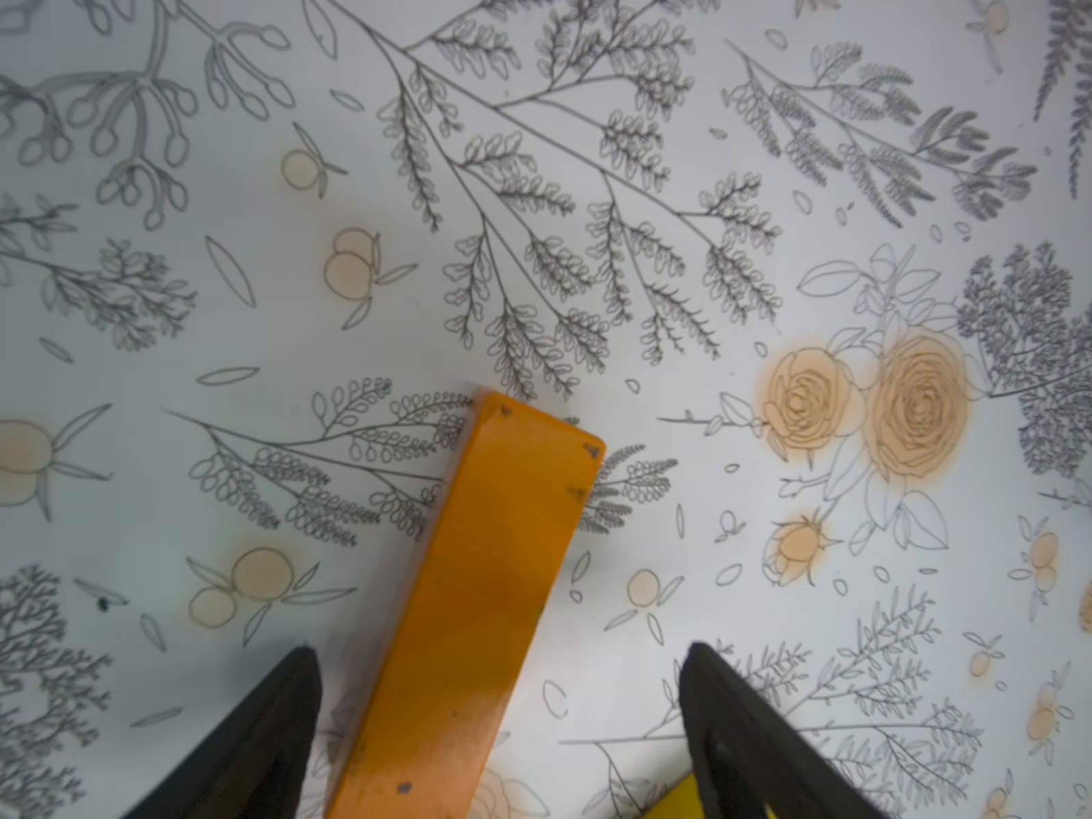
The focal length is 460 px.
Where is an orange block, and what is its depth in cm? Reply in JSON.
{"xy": [492, 568], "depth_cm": 9.3}
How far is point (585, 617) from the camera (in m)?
0.114
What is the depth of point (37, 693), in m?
0.087
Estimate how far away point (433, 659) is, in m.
0.092
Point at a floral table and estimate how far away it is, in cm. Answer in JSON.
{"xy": [540, 141], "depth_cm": 10.1}
